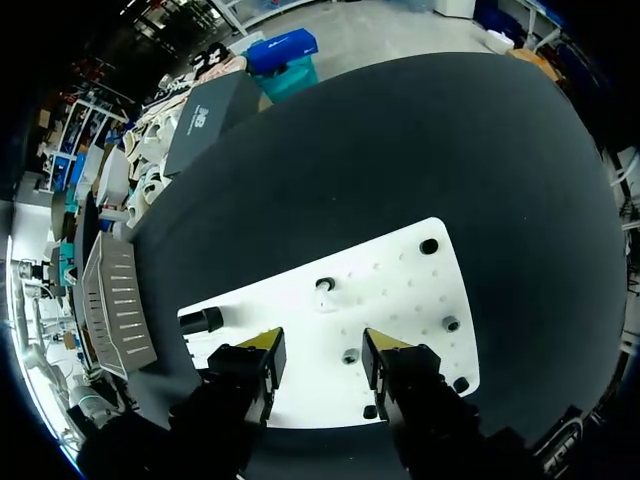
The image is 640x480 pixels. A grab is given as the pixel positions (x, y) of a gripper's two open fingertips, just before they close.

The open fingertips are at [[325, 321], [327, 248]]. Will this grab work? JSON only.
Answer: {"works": false, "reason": "slips"}

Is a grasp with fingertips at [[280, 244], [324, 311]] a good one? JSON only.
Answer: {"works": false, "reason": "slips"}

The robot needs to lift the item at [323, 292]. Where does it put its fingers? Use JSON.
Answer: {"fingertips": [[302, 282], [349, 291]]}

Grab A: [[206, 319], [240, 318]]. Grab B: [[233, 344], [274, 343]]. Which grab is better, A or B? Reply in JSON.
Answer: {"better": "A", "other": "misses"}

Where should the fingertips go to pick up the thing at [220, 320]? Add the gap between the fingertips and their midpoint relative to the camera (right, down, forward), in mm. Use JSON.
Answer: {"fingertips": [[218, 295], [226, 337]], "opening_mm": 42, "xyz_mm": [-97, 62, 177]}

